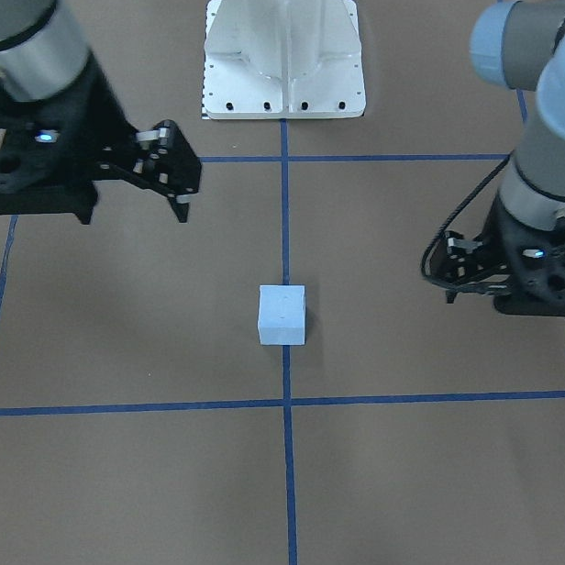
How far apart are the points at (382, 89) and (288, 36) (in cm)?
19.8
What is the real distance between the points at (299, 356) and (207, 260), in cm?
20.1
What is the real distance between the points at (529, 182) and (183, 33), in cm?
83.1
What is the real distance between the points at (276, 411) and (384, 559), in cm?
22.6
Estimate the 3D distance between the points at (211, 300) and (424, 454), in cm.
35.8
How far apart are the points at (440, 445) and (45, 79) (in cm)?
61.5
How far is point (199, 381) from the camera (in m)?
0.84
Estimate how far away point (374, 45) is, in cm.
110.9
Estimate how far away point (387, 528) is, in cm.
77.5
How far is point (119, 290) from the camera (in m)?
0.89
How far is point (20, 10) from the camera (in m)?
0.36
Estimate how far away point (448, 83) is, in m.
1.08
